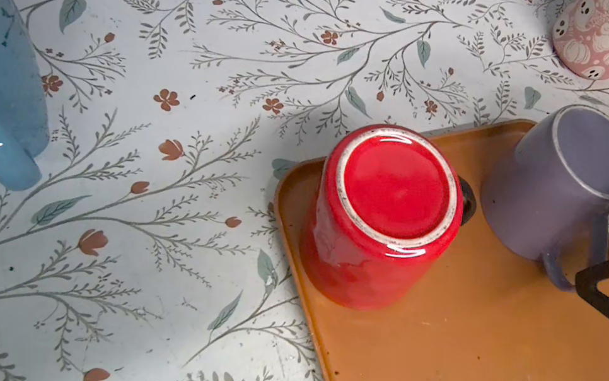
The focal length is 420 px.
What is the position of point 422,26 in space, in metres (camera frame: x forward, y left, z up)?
(0.416, -0.119, 0.151)

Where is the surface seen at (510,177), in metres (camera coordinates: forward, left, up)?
(0.293, -0.153, 0.009)

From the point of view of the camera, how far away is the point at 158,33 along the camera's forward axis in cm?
36.5

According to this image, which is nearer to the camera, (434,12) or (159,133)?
(159,133)

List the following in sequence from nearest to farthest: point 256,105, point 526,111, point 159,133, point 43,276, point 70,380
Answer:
1. point 70,380
2. point 43,276
3. point 159,133
4. point 256,105
5. point 526,111

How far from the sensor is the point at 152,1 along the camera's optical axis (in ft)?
1.24

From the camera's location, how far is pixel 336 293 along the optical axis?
26.7 cm

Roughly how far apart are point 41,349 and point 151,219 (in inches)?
3.38

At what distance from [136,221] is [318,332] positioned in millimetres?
133

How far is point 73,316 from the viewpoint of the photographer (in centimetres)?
26.7

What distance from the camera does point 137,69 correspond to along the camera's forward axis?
0.35m

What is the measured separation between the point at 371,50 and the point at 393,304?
22.0 cm

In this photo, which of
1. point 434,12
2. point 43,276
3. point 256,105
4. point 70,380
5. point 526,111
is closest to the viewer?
point 70,380

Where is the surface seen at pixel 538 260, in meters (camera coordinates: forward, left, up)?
(0.310, -0.189, -0.053)

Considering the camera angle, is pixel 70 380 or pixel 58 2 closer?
pixel 70 380

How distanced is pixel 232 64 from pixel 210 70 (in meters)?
0.02

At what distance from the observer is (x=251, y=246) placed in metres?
0.30

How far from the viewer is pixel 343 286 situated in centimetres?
25.5

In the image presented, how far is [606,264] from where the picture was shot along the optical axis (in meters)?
0.23

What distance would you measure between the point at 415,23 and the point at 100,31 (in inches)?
10.44

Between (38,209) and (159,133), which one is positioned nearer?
(38,209)

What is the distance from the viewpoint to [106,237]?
0.950ft

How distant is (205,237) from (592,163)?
0.27m
